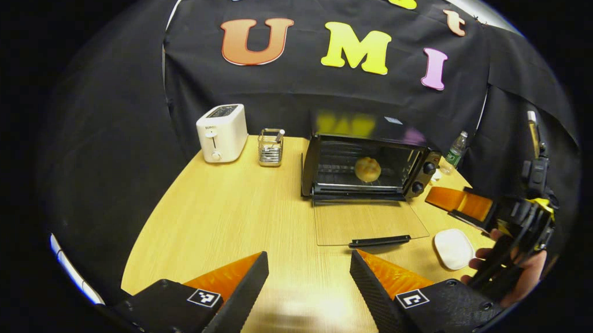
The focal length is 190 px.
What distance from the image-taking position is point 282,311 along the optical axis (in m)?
0.20

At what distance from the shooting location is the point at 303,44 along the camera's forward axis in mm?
592

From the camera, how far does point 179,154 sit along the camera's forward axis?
769 millimetres

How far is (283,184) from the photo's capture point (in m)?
0.48

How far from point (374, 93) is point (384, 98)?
0.181ft

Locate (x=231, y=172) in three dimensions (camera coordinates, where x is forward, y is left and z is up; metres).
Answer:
(0.511, 0.189, -0.019)

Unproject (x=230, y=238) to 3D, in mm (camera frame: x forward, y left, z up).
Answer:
(326, 135, -160)

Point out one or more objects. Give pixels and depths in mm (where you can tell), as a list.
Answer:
- electric oven [365, 158]: 430 mm
- wooden bench [223, 213]: 382 mm
- white toaster [222, 133]: 478 mm
- small glass holder [270, 146]

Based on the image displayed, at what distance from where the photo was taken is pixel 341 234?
1.142ft

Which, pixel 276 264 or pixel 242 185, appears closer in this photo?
pixel 276 264

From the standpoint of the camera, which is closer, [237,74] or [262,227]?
[262,227]

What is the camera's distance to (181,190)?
0.43 meters

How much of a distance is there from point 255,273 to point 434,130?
1.07m

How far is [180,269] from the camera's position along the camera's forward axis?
24.4cm

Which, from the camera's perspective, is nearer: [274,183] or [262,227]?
[262,227]

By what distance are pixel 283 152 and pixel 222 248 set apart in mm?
399

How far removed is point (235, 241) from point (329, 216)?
0.21 metres

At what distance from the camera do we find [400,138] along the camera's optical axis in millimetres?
351
